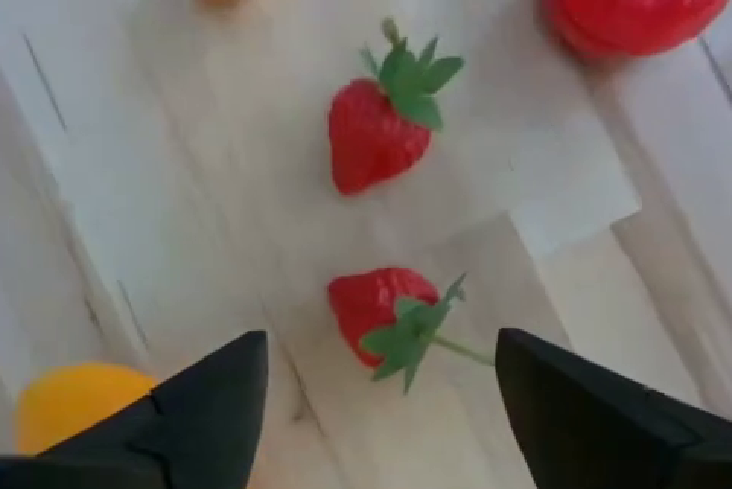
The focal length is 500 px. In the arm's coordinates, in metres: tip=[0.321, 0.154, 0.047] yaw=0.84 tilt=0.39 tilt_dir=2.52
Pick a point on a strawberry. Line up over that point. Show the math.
Strawberry: pixel (388, 322)
Going straight down, the gripper lands at: (390, 340)
Gap right in the image ≈ 0.000 m
Gap up in the image ≈ 0.005 m
Image right, in the arm's axes = (cos(yaw), sin(yaw)) = (cos(0.84), sin(0.84)) = (0.667, 0.745)
Image up, in the arm's axes = (-sin(yaw), cos(yaw)) = (-0.745, 0.667)
Move = gap right × image right + gap up × image up = 0.000 × (0.667, 0.745) + 0.005 × (-0.745, 0.667) = (-0.004, 0.003) m
Target = tip + move = (0.321, 0.154) + (-0.004, 0.003) = (0.317, 0.157) m
Distance to move = √((-0.004)² + 0.003²) = 0.005 m
Already lined up (within 0.02 m)? 0.005 < 0.02, so yes
